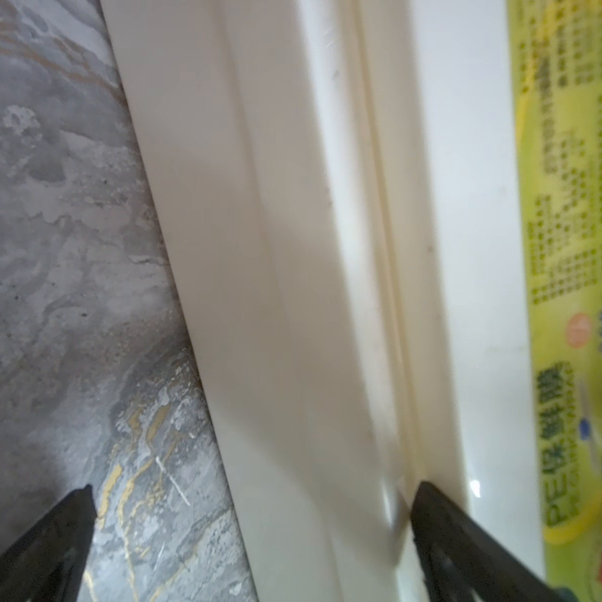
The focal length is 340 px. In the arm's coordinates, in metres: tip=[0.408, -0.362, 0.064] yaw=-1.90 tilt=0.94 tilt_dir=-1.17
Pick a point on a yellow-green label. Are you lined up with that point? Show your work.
Yellow-green label: pixel (566, 34)
Going straight down, the gripper lands at: (165, 460)
Error right in the picture: about 0.015 m
Error up in the picture: about 0.097 m
Picture right, in the arm's axes = (cos(yaw), sin(yaw)) = (cos(-1.90), sin(-1.90)) = (-0.323, -0.946)
Picture up, in the arm's axes = (-sin(yaw), cos(yaw)) = (0.946, -0.323)
Move = error right * picture right + error up * picture up = 0.015 * (-0.323, -0.946) + 0.097 * (0.946, -0.323) = (0.087, -0.046) m
Goal = tip + move = (0.408, -0.362) + (0.087, -0.046) = (0.495, -0.408) m
Length of the move = sqrt(0.087^2 + (-0.046)^2) = 0.098 m
Lined up (within 0.02 m)? 0.098 >= 0.02, so no
